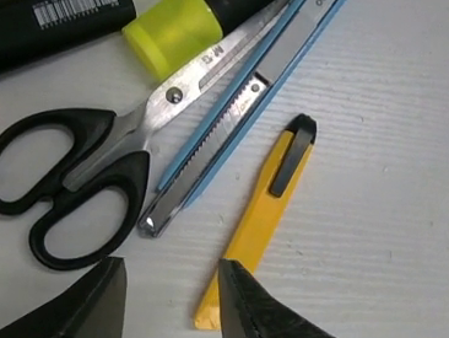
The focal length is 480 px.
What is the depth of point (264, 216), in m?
0.205
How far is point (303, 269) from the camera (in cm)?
21.5
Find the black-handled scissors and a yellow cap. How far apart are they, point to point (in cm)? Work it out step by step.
Black-handled scissors: at (107, 159), depth ≈ 19.7 cm
Yellow cap: at (178, 27), depth ≈ 18.9 cm
Gap in the image plane ≈ 5.9 cm
Depth gap = 19.7 - 18.9 = 0.8 cm
Straight-line distance = sqrt(gap in the image plane^2 + depth gap^2) = sqrt(5.9^2 + 0.8^2) = 6.0 cm
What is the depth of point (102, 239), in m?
0.201
